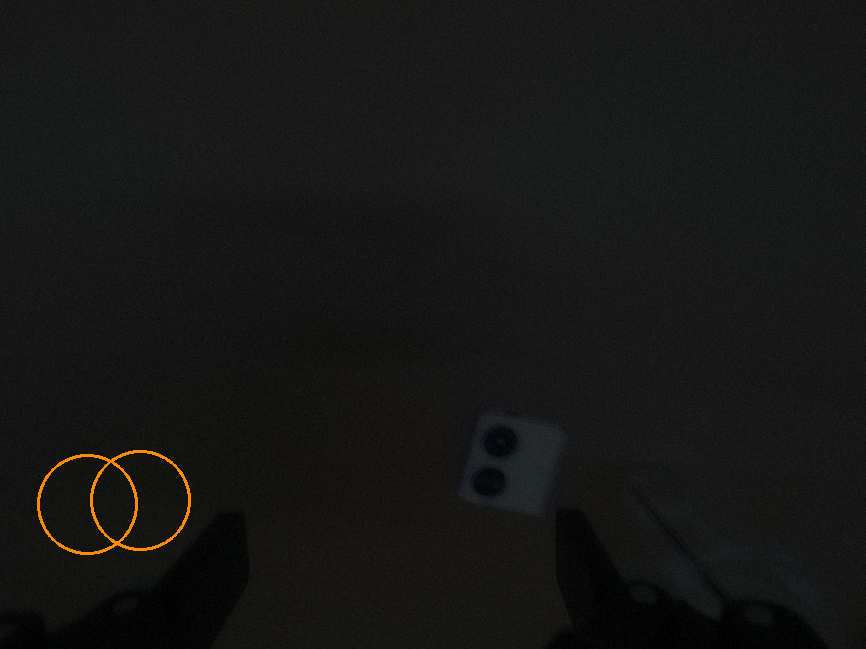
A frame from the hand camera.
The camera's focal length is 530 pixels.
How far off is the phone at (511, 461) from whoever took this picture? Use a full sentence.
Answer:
Seen from the camera, the phone at (511, 461) lies at a depth of 44.7 cm.
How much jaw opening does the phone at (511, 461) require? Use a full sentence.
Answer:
To grasp the phone at (511, 461), the gripper must open about 8.4 cm.
